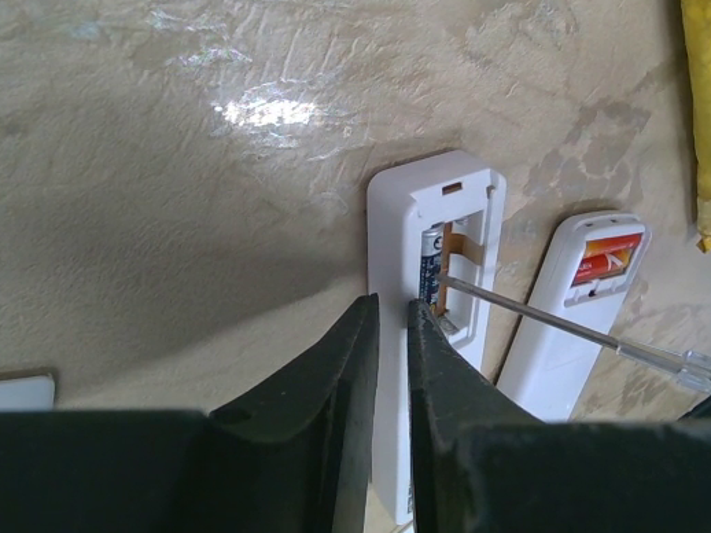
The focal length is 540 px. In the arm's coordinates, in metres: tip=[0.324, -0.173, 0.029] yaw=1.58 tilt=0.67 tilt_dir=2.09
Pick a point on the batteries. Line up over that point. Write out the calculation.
Batteries: at (431, 260)
Spot straight below the gripper: (388, 304)
Gap right in the image ≈ 0.013 m
Gap up in the image ≈ 0.011 m
Image right, in the arm's axes = (cos(yaw), sin(yaw)) = (cos(1.58), sin(1.58)) = (-0.009, 1.000)
Image up, in the arm's axes = (-sin(yaw), cos(yaw)) = (-1.000, -0.009)
Move = gap right × image right + gap up × image up = 0.013 × (-0.009, 1.000) + 0.011 × (-1.000, -0.009) = (-0.011, 0.013) m
New position = tip + move = (0.324, -0.173) + (-0.011, 0.013) = (0.313, -0.160) m
Length of the move = √((-0.011)² + 0.013²) = 0.017 m
Lined up before moving (within 0.02 m)? 0.017 < 0.02, so yes
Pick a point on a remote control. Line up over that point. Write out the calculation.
Remote control: at (437, 191)
Spot straight below the gripper: (388, 304)
Gap right in the image ≈ 0.014 m
Gap up in the image ≈ 0.032 m
Image right, in the arm's axes = (cos(yaw), sin(yaw)) = (cos(1.58), sin(1.58)) = (-0.009, 1.000)
Image up, in the arm's axes = (-sin(yaw), cos(yaw)) = (-1.000, -0.009)
Move = gap right × image right + gap up × image up = 0.014 × (-0.009, 1.000) + 0.032 × (-1.000, -0.009) = (-0.032, 0.014) m
New position = tip + move = (0.324, -0.173) + (-0.032, 0.014) = (0.292, -0.159) m
Length of the move = √((-0.032)² + 0.014²) = 0.035 m
Lined up before moving (within 0.02 m)? 0.035 ≥ 0.02, so no
